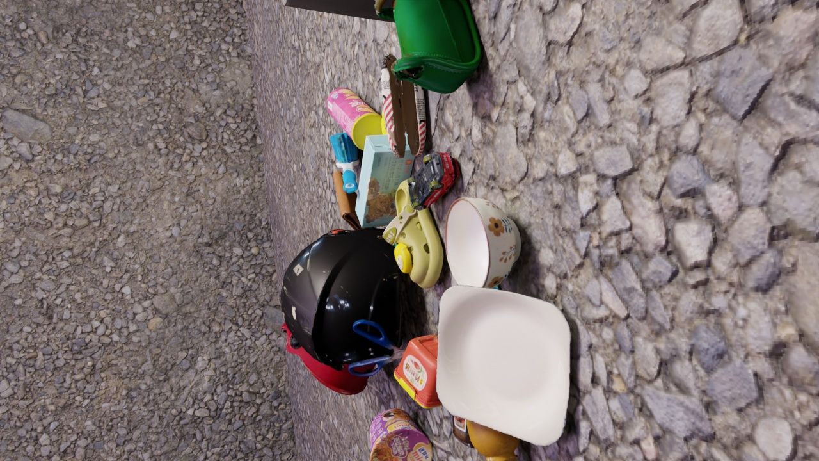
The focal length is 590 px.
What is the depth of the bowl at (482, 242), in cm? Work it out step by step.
Opposite edges: (482, 198), (482, 287)
True span across the view ≈ 10.6 cm
Span in pixels = 287 - 198 = 89 px
Depth = focal length * true span / span in pixels = 590 * 10.6 / 89 = 70.3 cm
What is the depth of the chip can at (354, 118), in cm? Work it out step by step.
Opposite edges: (333, 89), (372, 135)
True span across the view ≈ 11.7 cm
Span in pixels = sqrt((372 - 333)^2 + (135 - 89)^2) = 60 px
Depth = focal length * true span / span in pixels = 590 * 11.7 / 60 = 115.0 cm
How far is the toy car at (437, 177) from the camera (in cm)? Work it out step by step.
Opposite edges: (455, 159), (411, 203)
True span across the view ≈ 9.1 cm
Span in pixels = sqrt((455 - 411)^2 + (203 - 159)^2) = 62 px
Depth = focal length * true span / span in pixels = 590 * 9.1 / 62 = 86.6 cm
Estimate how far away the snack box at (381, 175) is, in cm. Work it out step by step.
Opposite edges: (386, 135), (372, 227)
True span across the view ≈ 16.1 cm
Span in pixels = sqrt((386 - 372)^2 + (227 - 135)^2) = 93 px
Depth = focal length * true span / span in pixels = 590 * 16.1 / 93 = 102.1 cm
